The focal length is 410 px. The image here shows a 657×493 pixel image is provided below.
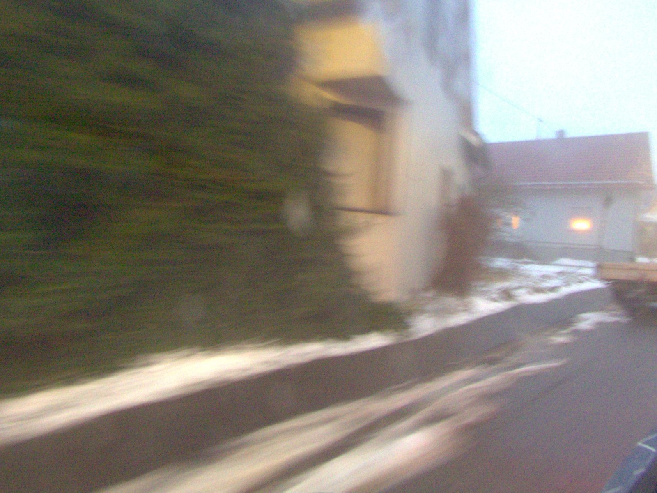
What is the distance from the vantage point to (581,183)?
2533 cm

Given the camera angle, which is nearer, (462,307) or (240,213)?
(240,213)

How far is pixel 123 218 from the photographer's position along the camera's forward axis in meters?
3.84

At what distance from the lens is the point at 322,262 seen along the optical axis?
5.34 m

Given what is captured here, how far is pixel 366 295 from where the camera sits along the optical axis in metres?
5.86

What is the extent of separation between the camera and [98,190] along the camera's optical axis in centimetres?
382

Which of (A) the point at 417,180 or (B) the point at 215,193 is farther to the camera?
(A) the point at 417,180

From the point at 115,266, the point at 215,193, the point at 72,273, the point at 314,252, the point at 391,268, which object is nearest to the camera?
the point at 72,273

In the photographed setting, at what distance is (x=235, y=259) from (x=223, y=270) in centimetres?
18

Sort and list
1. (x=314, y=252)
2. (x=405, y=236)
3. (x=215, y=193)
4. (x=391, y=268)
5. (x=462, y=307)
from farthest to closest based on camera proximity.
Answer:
(x=462, y=307), (x=405, y=236), (x=391, y=268), (x=314, y=252), (x=215, y=193)

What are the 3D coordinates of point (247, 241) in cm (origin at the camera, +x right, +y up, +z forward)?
(-93, 6, 468)

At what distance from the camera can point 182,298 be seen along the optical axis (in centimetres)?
424

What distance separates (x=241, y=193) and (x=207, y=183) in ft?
1.28

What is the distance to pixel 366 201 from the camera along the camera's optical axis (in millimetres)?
6228

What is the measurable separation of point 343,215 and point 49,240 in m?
3.47

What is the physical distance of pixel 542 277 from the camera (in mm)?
12714

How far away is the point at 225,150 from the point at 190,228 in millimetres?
923

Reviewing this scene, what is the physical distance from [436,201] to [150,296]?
6317mm

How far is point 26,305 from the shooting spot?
3233 millimetres

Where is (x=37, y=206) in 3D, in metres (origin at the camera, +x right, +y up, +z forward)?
(-2.71, 0.36, 3.76)

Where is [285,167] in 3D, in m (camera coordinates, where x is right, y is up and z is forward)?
(-0.57, 1.01, 5.37)

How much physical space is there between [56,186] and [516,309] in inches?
311

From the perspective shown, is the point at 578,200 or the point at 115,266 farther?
the point at 578,200
